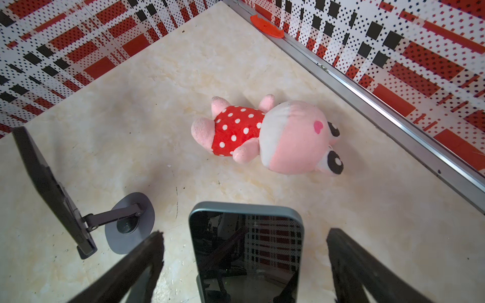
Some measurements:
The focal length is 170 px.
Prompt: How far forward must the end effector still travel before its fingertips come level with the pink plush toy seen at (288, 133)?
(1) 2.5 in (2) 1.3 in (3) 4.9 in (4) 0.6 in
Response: 3

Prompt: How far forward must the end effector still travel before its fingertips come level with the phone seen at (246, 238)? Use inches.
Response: 0.4 in

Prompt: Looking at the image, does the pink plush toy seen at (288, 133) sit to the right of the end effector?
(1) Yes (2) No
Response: 1

